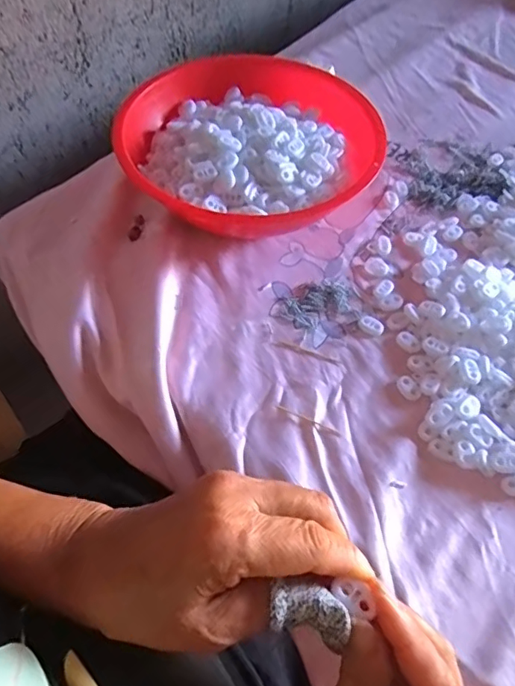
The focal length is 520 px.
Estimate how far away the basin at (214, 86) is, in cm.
53.2
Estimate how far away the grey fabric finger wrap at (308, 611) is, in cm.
23.2
